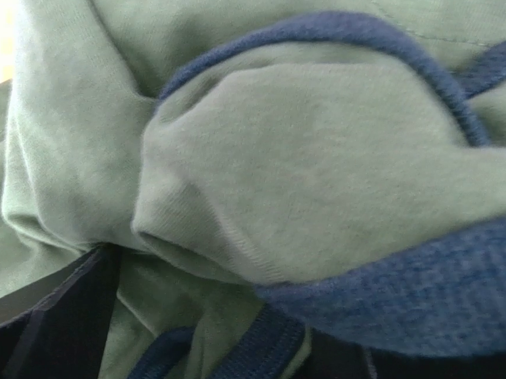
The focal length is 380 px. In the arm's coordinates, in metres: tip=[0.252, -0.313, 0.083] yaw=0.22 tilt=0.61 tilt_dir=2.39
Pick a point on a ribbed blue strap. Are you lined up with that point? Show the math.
Ribbed blue strap: at (167, 351)
Spot straight below the gripper: (203, 252)
Gap right in the picture ≈ 0.004 m
Gap up in the picture ≈ -0.015 m
Picture right, in the arm's axes = (cos(yaw), sin(yaw)) = (cos(0.22), sin(0.22)) = (0.976, 0.218)
Picture up, in the arm's axes = (-sin(yaw), cos(yaw)) = (-0.218, 0.976)
Move = gap right × picture right + gap up × picture up = 0.004 × (0.976, 0.218) + (-0.015) × (-0.218, 0.976) = (0.007, -0.014) m
New position = tip + move = (0.252, -0.313) + (0.007, -0.014) = (0.259, -0.327) m
Length of the move = √(0.007² + (-0.014)²) = 0.016 m
Lined up (within 0.02 m)? 0.016 < 0.02, so yes
